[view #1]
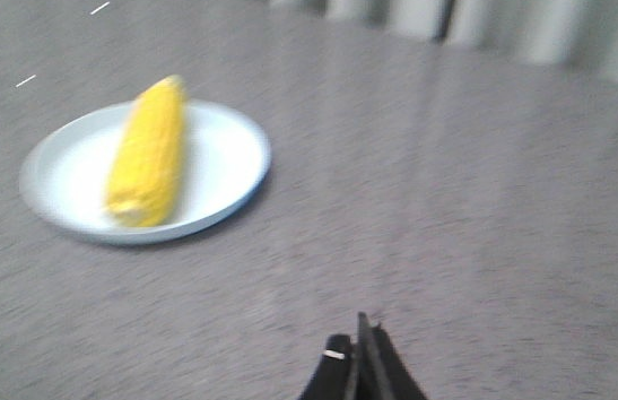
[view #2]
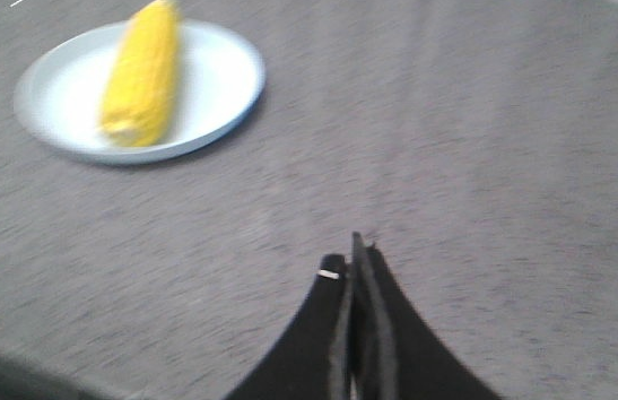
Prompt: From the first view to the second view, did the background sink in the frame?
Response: no

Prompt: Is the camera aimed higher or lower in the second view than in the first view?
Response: lower

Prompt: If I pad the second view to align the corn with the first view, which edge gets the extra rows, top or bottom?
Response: top

